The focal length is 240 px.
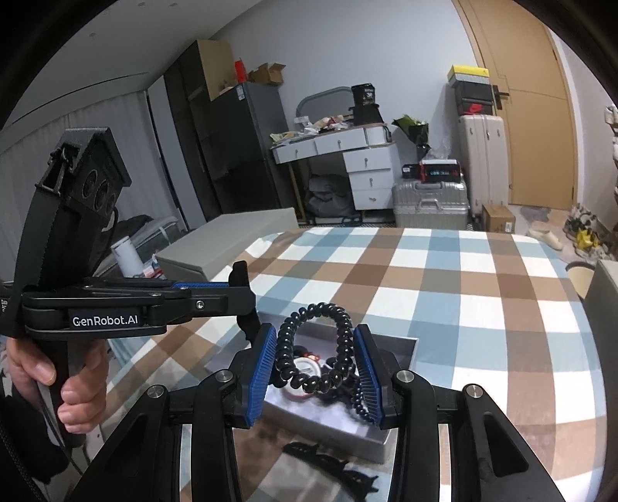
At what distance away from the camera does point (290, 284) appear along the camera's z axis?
0.432m

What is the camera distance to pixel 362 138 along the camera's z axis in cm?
144.5

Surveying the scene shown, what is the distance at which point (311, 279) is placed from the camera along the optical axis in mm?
430

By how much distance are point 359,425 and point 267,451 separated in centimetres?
9.1

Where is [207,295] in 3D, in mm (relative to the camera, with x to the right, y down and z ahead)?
(-63, 16, 128)

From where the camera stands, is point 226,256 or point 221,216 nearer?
point 226,256

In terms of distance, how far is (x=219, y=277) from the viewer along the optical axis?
20.12 inches

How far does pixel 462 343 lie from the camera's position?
227mm

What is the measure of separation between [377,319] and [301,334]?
0.108 meters

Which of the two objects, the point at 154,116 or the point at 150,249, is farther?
the point at 154,116

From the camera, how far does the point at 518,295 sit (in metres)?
0.250

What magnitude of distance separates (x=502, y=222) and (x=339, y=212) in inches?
49.88

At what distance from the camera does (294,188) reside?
82.51 inches

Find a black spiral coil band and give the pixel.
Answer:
(340,328)

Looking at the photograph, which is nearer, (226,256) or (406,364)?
(406,364)

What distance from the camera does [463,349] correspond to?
0.220m

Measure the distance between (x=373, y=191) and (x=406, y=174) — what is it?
1.072 ft

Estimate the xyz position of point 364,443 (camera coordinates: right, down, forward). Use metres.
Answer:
(0.032, 0.115, 0.124)
